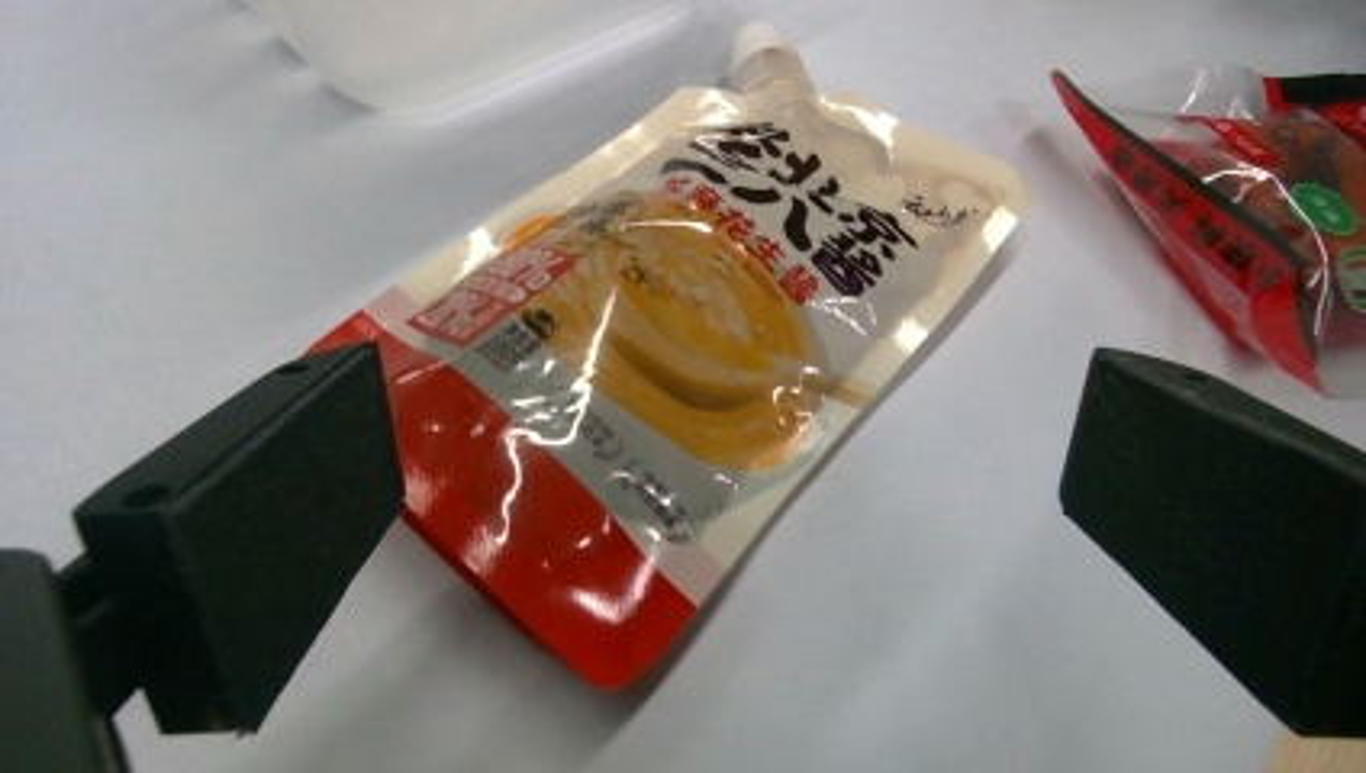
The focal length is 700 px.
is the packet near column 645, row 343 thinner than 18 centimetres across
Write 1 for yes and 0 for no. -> 1
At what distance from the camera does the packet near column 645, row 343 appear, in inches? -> 5.3 inches
